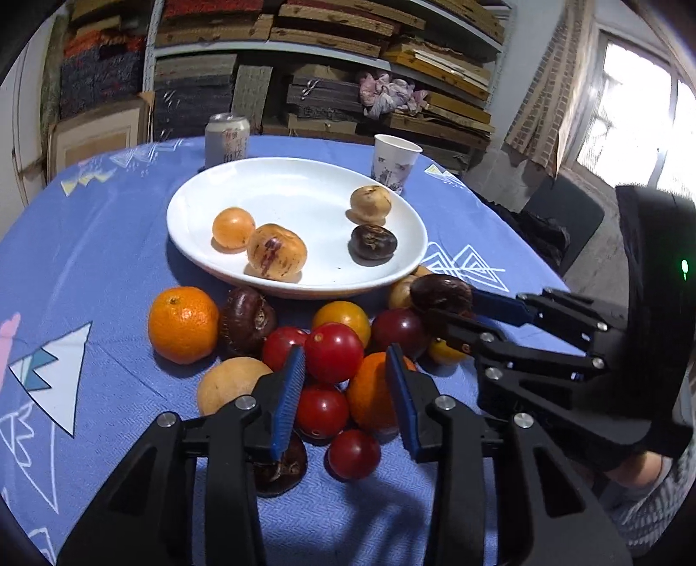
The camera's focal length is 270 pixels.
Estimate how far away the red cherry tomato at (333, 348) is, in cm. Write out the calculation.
Real size ≈ 3.0 cm
Edges: (331, 322), (336, 383)
Apparent size = √((336 - 331)² + (383 - 322)²) = 61 px
Distance = focal length × real size / apparent size = 270 × 3.0 / 61 = 13.3 cm
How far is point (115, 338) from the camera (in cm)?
13.7
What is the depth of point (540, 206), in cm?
106.7
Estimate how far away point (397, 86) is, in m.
1.06
